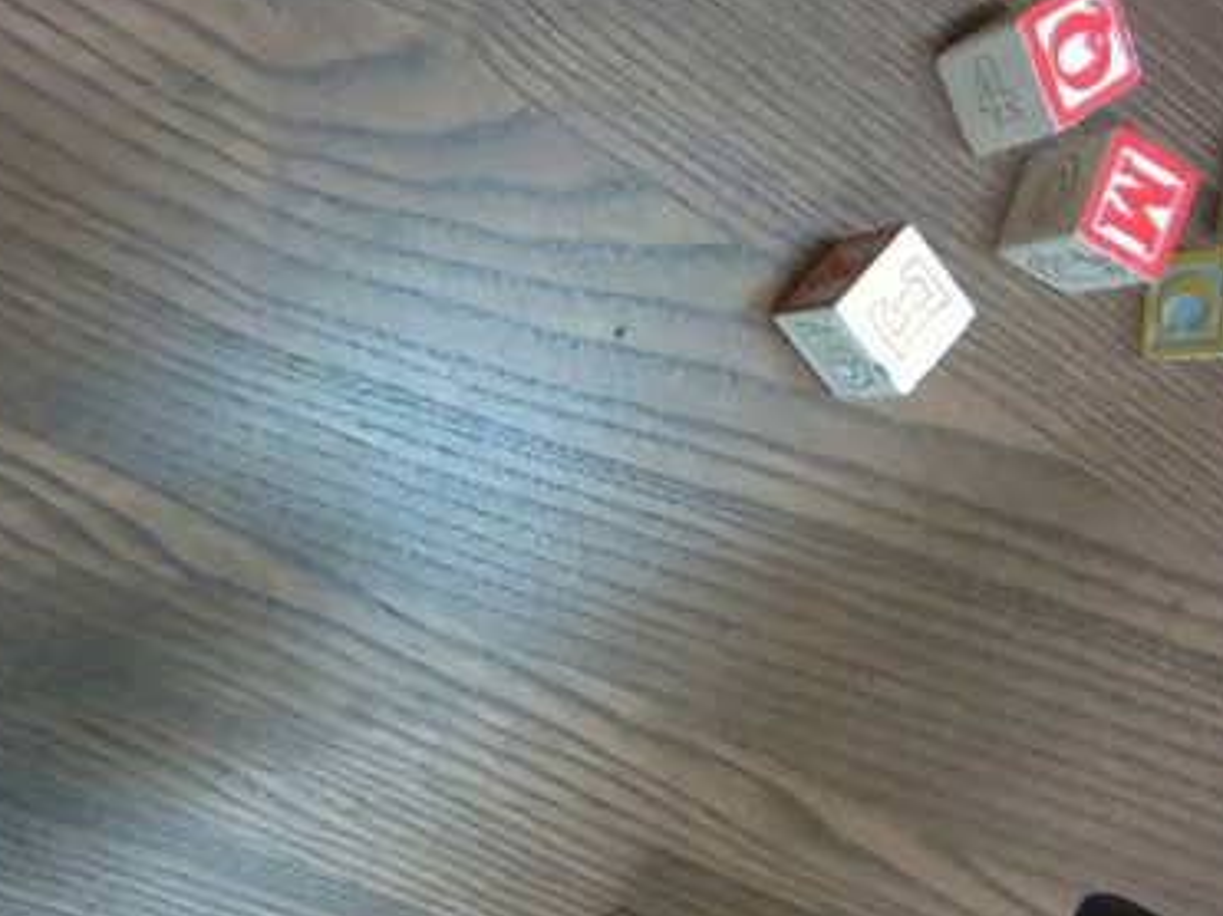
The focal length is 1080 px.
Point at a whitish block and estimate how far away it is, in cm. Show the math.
Position in the image: (878, 311)
Endpoints: (829, 255), (923, 373)
Apparent size = sqrt((923 - 829)^2 + (373 - 255)^2) = 151 px
Actual size ≈ 3.9 cm
Depth = focal length * actual size / apparent size = 1080 * 3.9 / 151 = 27.9 cm
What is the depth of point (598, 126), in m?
0.263
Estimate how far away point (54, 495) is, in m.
0.238
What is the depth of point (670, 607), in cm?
28.7
